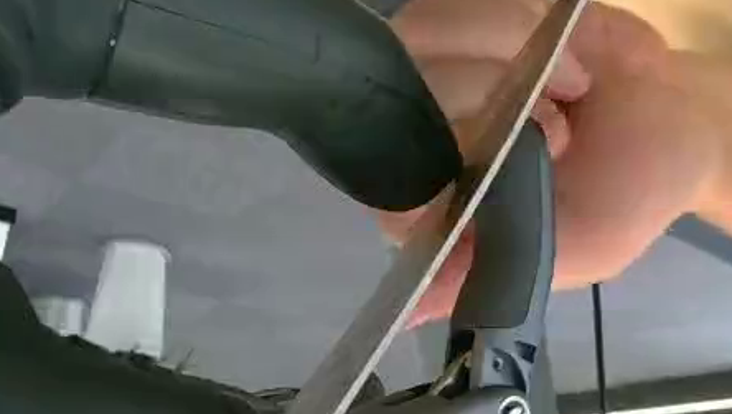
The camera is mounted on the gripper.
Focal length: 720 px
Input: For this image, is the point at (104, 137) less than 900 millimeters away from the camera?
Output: no
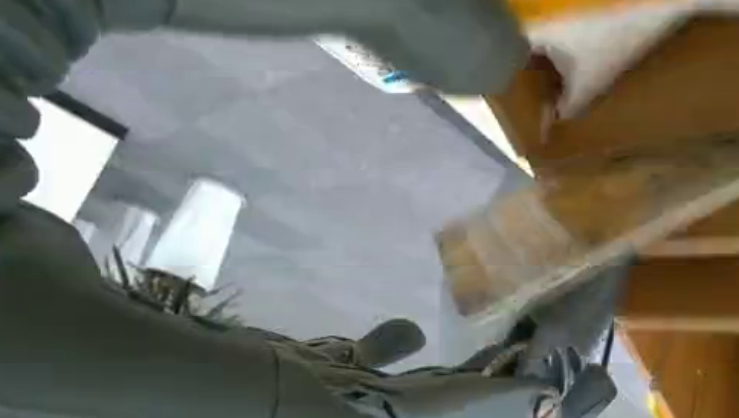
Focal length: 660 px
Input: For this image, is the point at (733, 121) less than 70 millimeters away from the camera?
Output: no
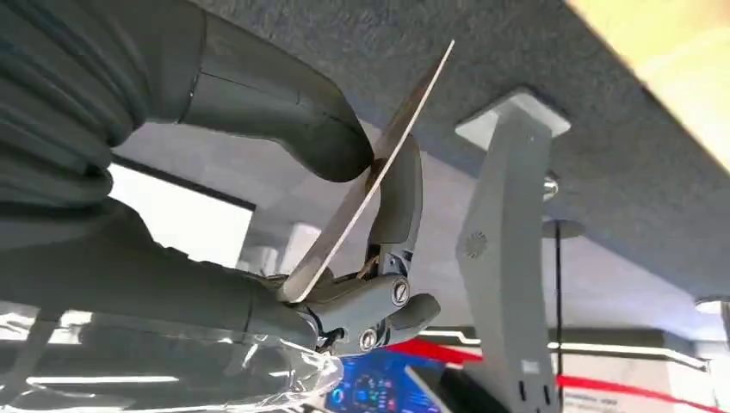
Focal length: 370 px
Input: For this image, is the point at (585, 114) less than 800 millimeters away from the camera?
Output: no
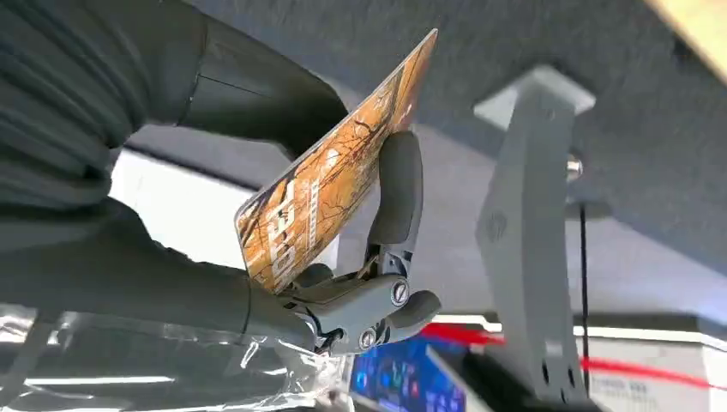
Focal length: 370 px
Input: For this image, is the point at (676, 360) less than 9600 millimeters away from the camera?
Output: yes
